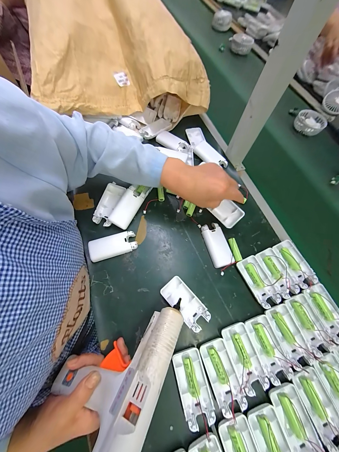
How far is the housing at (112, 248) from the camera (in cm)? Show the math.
Edge pixels: (89, 255), (136, 242)
Actual size: about 10.1 cm
Size in the image = sqrt((136 - 89)^2 + (255 - 242)^2) = 49 px
Focal length: about 170 px
Depth = focal length * actual size / size in the image = 170 * 10.1 / 49 = 35.0 cm
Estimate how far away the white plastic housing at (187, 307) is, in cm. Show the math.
Edge pixels: (163, 286), (201, 329)
Actual size: about 10.6 cm
Size in the image = sqrt((201 - 163)^2 + (329 - 286)^2) = 57 px
Depth = focal length * actual size / size in the image = 170 * 10.6 / 57 = 31.6 cm
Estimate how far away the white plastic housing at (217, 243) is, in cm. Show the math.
Edge pixels: (205, 224), (222, 267)
Actual size: about 9.9 cm
Size in the image = sqrt((222 - 205)^2 + (267 - 224)^2) = 46 px
Depth = focal length * actual size / size in the image = 170 * 9.9 / 46 = 36.6 cm
